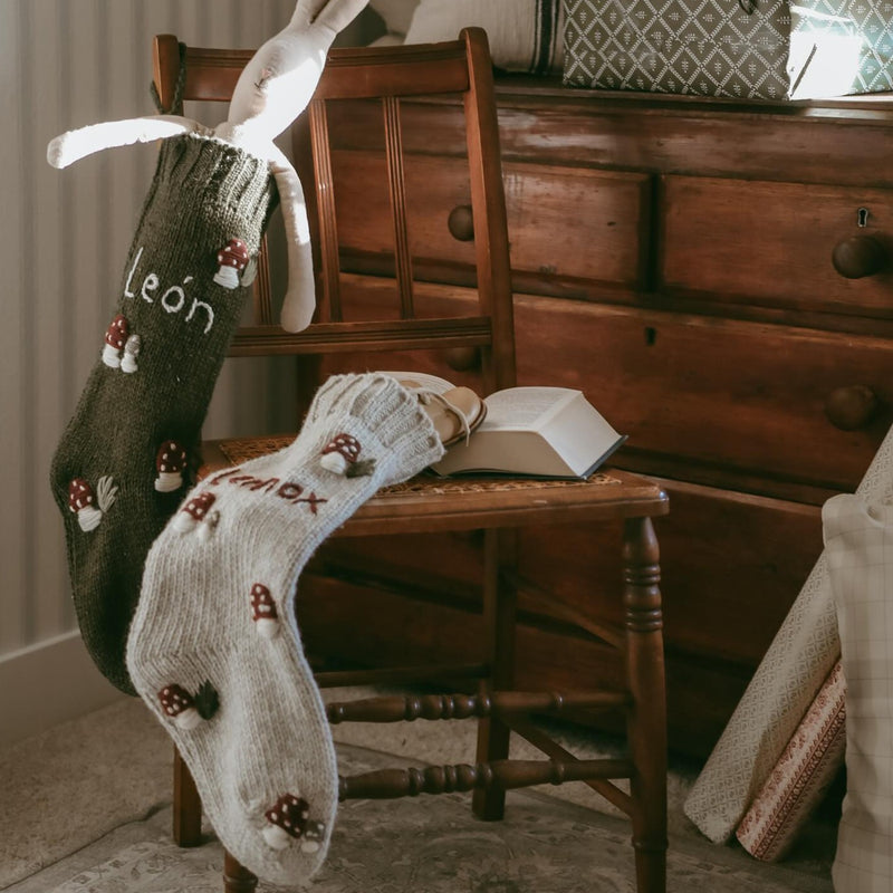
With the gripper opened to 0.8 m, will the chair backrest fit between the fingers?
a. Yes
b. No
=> a
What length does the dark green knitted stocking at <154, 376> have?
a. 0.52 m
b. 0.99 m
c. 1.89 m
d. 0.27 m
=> a
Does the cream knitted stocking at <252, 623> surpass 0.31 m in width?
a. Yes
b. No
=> b
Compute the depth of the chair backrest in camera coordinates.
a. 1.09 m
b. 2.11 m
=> b
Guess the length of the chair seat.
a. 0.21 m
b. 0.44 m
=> b
